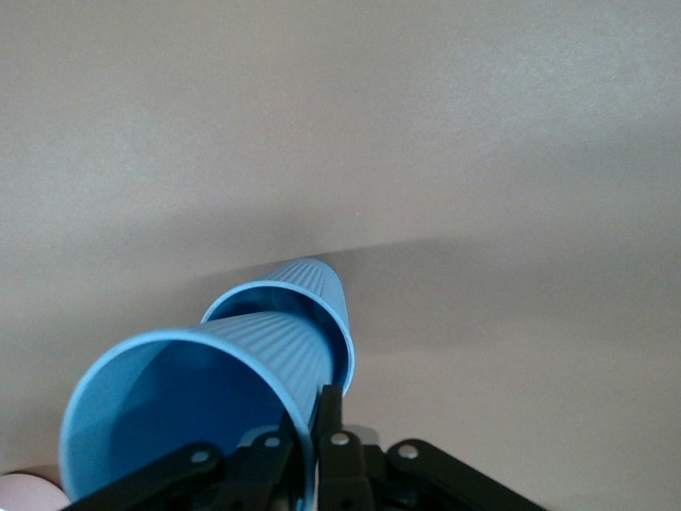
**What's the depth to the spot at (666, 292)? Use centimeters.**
29.3 centimeters or so.

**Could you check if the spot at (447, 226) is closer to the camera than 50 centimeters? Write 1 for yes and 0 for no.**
1

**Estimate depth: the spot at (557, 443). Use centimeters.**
Close to 33.0 centimeters.

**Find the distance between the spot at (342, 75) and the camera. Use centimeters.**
That's 27.3 centimeters.

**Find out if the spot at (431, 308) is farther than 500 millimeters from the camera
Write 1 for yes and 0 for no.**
0

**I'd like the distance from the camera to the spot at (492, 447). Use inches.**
13.2 inches.

